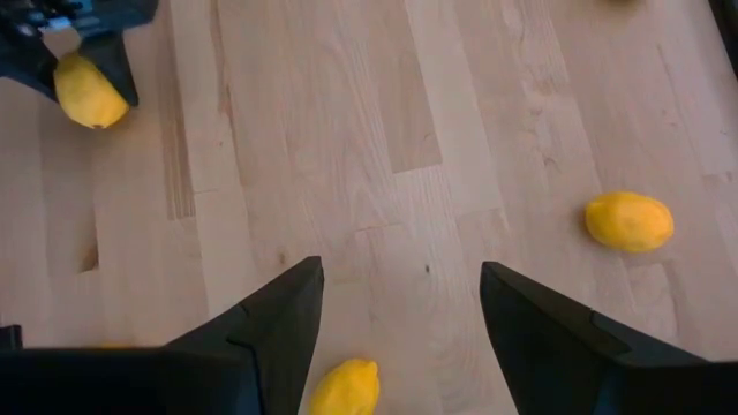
Operator: Looking at this photo, would you say the spot at pixel x=434, y=76 is nearer to the camera than the spot at pixel x=625, y=198?
Robot: No
Operator: Estimate, in the real 3D scene, the distance from the spot at pixel x=434, y=76 to the spot at pixel x=427, y=36.
Robot: 44 mm
Operator: depth of the spot at pixel x=95, y=22
Robot: 273 mm
